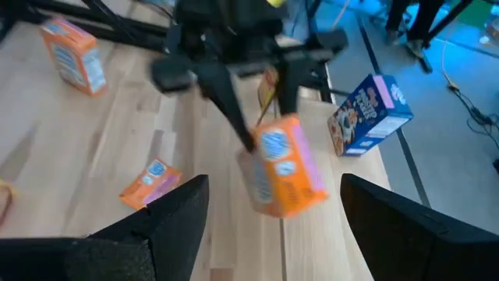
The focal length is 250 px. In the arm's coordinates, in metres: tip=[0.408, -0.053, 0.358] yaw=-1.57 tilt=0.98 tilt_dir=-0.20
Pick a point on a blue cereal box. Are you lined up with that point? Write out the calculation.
Blue cereal box: pixel (373, 112)
Where the gripper would land if it went straight down: (195, 276)
Offset right in the picture ~ 0.190 m
Offset up in the picture ~ 0.180 m
Picture right, in the arm's axes = (cos(yaw), sin(yaw)) = (cos(-1.57), sin(-1.57)) = (0.001, -1.000)
Picture up, in the arm's axes = (-sin(yaw), cos(yaw)) = (1.000, 0.001)
Move = offset right * picture right + offset up * picture up = 0.190 * (0.001, -1.000) + 0.180 * (1.000, 0.001) = (0.180, -0.190) m
Goal = tip + move = (0.408, -0.053) + (0.180, -0.190) = (0.588, -0.243) m
Distance to move = sqrt(0.180**2 + (-0.190)**2) = 0.262 m
Lined up (within 0.02 m)? 0.262 >= 0.02, so no
